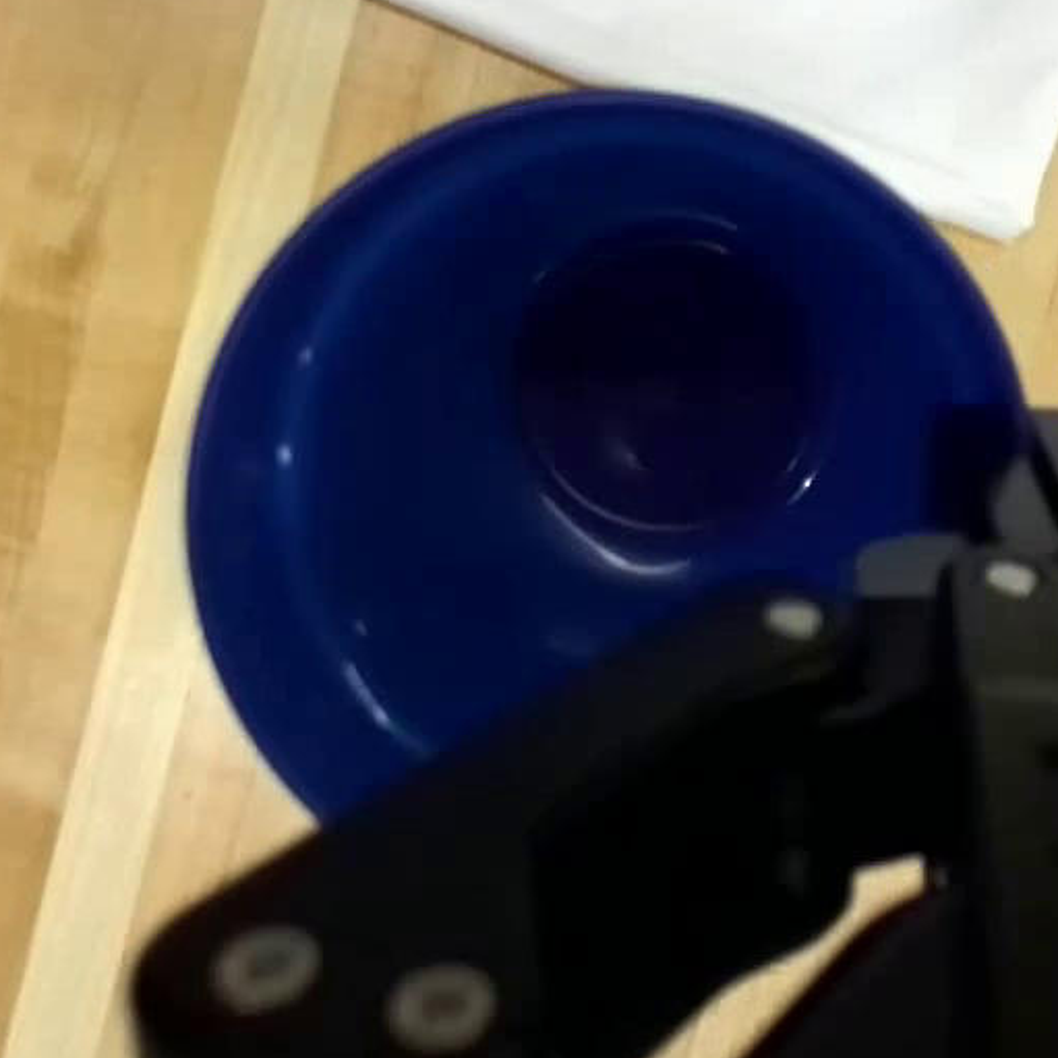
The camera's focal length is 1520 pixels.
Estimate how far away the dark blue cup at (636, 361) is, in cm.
18.0
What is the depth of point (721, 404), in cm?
21.1
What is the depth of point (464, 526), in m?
0.202
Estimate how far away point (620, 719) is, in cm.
10.5
